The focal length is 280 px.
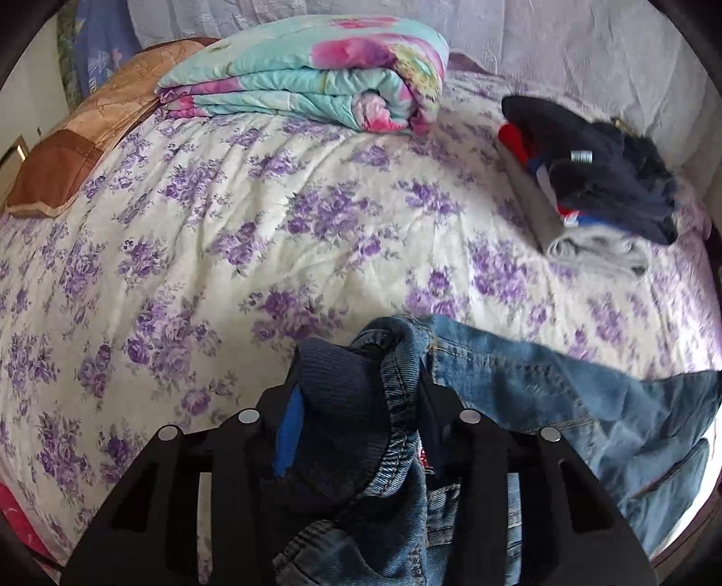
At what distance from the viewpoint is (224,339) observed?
0.16m

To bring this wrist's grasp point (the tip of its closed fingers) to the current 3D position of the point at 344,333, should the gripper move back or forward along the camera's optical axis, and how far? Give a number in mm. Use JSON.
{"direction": "forward", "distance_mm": 42}

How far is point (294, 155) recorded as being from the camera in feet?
0.84

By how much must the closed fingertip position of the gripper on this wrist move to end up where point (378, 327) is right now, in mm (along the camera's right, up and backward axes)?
(10, 19, -11)

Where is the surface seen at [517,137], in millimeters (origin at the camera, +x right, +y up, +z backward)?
(200, 200, -265)

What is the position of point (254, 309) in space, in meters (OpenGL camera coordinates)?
(-0.069, -0.009, -0.177)

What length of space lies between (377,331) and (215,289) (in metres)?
0.12

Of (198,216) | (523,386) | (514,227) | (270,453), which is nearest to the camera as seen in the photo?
(270,453)

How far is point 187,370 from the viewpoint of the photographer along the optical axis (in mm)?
148

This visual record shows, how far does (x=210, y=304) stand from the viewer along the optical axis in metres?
0.17

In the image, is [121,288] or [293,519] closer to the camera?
[293,519]

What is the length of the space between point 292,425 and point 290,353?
8.1cm

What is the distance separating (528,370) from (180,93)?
552mm

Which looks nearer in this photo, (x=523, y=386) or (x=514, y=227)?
(x=523, y=386)

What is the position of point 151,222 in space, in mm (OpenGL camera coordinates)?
(-194, 68, -201)

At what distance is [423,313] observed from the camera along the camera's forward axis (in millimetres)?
185

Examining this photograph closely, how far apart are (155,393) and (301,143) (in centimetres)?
27.3

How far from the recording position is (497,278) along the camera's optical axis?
21.6 centimetres

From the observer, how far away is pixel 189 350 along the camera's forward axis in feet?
0.51

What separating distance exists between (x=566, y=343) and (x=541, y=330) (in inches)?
1.29

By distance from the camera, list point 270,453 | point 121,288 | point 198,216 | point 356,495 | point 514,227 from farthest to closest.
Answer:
point 514,227
point 198,216
point 121,288
point 356,495
point 270,453

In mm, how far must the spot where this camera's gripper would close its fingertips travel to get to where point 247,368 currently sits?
73

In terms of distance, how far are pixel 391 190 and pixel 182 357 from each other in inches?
8.48

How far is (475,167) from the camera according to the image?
288 millimetres

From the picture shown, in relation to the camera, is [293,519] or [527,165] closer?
[293,519]

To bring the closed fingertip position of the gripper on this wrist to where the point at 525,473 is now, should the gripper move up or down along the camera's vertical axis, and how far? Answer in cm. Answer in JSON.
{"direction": "down", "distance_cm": 1.8}

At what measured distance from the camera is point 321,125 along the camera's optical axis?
0.962 feet
